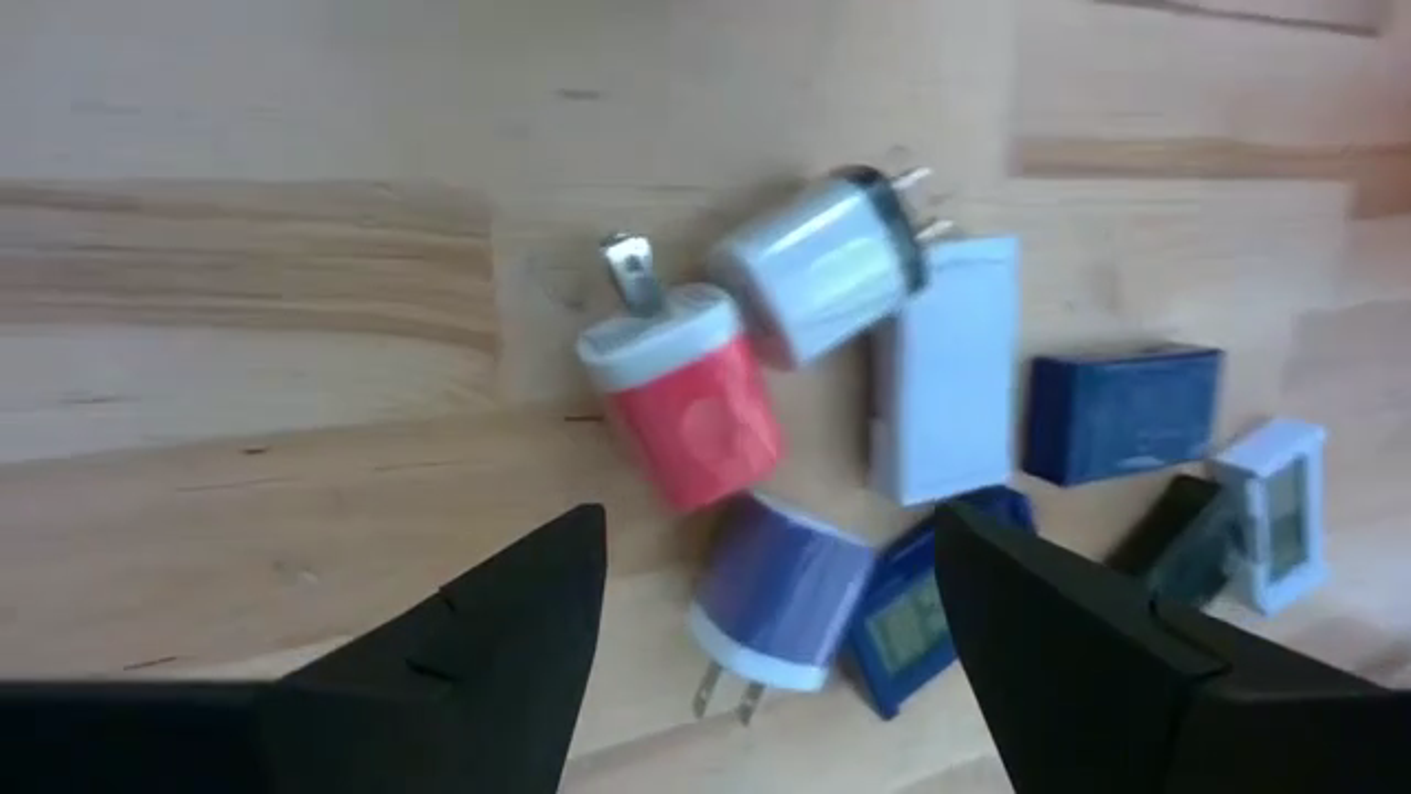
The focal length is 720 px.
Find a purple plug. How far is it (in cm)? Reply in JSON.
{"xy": [770, 596], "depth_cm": 14.6}
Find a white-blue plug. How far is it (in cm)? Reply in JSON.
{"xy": [814, 267], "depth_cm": 13.1}
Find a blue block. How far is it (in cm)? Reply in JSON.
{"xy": [1125, 411], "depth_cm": 19.1}
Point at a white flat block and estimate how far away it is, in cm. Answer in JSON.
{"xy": [951, 376], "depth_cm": 16.6}
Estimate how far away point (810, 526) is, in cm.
14.9
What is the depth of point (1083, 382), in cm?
18.6
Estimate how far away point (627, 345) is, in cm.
12.3
